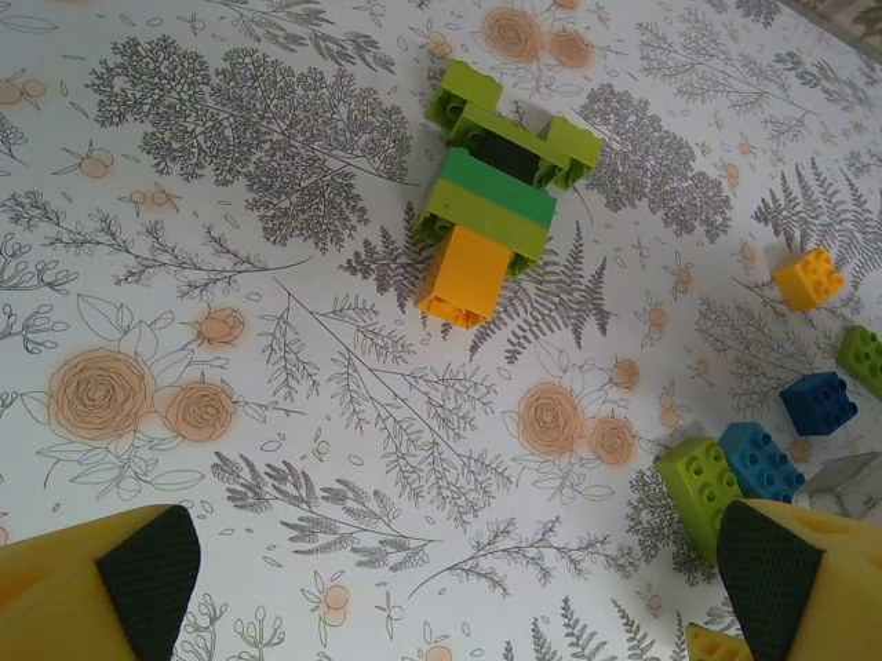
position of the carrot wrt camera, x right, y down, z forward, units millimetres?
(23, -62, 270)

